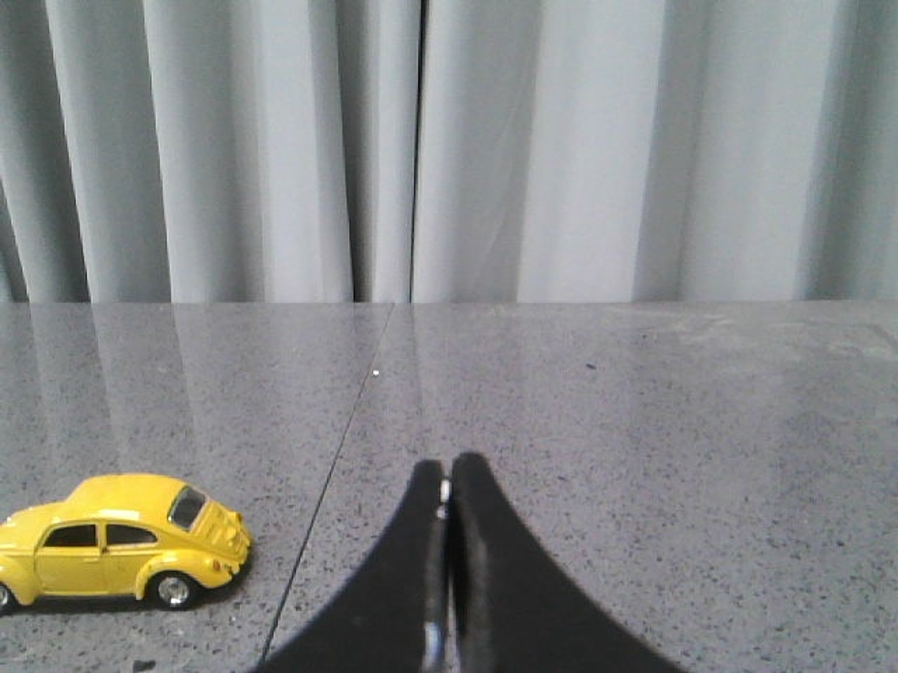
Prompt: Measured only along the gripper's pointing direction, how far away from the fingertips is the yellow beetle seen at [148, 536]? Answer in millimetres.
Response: Along the tool axis, the yellow beetle seen at [148, 536] sits beyond the tool tip by 123 millimetres.

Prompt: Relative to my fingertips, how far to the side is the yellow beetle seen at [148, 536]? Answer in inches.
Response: The left/right gap between the gripper fingers and the yellow beetle seen at [148, 536] measures 4.7 inches to the left.

